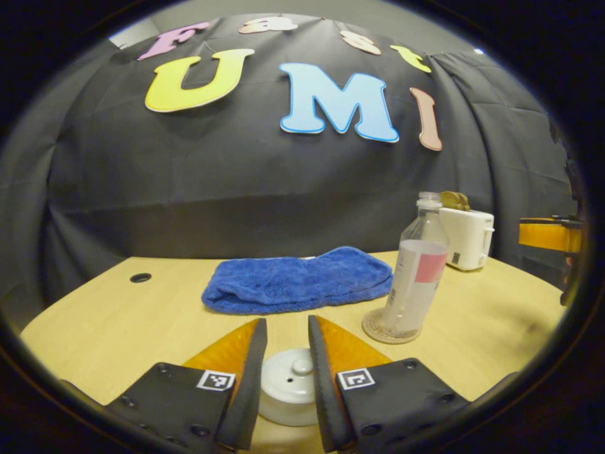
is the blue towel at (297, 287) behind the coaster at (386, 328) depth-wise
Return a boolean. True
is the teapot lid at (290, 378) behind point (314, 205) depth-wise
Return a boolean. False
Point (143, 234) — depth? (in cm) 44
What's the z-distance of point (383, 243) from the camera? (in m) 0.60
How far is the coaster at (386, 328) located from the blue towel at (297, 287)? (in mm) 170
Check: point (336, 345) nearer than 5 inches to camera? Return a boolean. True
